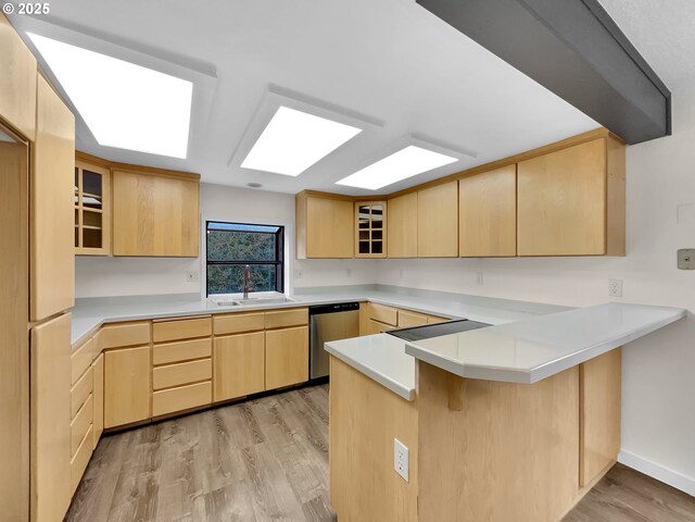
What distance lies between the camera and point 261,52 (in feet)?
4.05

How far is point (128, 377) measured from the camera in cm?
230

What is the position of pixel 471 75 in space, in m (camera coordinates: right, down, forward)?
(0.59, -0.88, 1.37)

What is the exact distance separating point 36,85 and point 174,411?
242 cm

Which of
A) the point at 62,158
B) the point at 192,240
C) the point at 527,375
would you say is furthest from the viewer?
the point at 192,240

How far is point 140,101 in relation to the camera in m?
1.53

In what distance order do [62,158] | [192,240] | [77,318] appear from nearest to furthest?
[62,158] < [77,318] < [192,240]

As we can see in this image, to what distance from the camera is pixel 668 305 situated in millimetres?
1762

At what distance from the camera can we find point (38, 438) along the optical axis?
3.58 ft

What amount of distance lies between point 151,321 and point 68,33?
1995mm

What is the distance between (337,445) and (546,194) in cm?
218

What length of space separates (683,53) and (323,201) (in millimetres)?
2947

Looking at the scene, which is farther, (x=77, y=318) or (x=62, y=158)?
(x=77, y=318)

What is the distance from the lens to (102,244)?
2436 millimetres

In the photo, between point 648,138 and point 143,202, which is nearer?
point 648,138

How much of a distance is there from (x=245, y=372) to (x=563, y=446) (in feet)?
8.14

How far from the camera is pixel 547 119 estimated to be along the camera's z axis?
1.76 m

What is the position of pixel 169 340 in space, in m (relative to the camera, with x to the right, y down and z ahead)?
(-1.53, 0.69, 2.48)

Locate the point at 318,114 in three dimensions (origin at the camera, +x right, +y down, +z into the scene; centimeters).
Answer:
(-17, -85, 167)

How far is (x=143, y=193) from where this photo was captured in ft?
8.67

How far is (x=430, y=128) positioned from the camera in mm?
1923

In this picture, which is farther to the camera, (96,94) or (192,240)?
(192,240)

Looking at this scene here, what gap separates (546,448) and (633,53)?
6.30 ft
